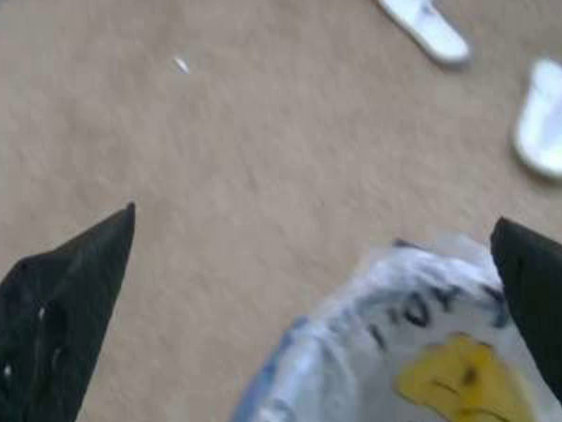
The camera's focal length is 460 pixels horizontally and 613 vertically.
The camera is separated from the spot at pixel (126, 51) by 79.1 centimetres.
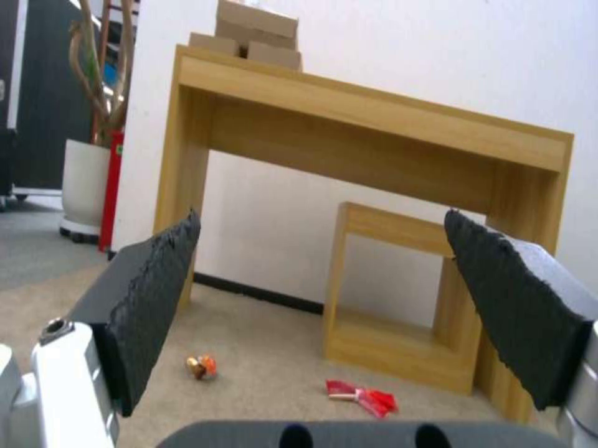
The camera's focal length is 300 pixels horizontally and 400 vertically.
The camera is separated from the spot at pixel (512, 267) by 8.9 centimetres.
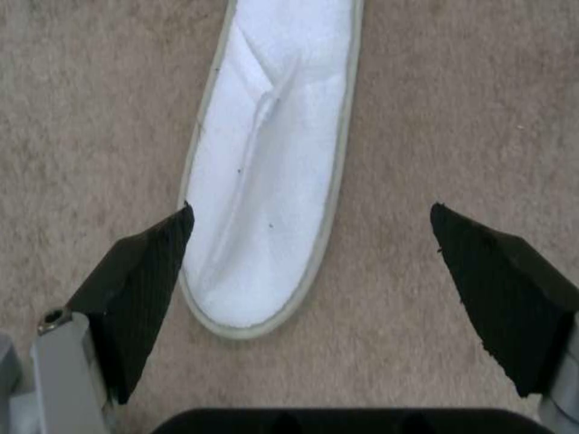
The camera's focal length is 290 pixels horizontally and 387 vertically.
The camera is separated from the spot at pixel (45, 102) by 23.6 centimetres.
